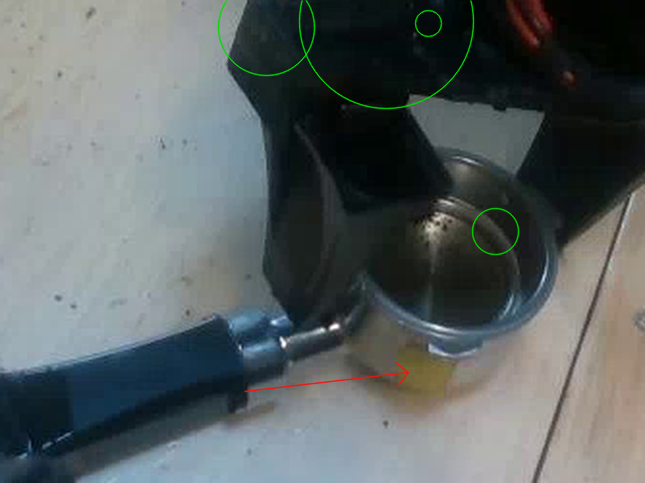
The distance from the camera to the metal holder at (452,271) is 0.32 m.
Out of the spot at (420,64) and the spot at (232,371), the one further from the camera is the spot at (232,371).
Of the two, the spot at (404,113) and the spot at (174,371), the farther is the spot at (174,371).
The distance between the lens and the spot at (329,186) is 0.24 m.
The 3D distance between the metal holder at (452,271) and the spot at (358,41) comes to 0.11 m.
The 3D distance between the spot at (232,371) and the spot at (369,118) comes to 0.08 m.
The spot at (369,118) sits 0.25 m from the camera.
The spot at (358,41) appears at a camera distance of 0.23 m.
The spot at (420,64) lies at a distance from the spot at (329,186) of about 0.03 m.
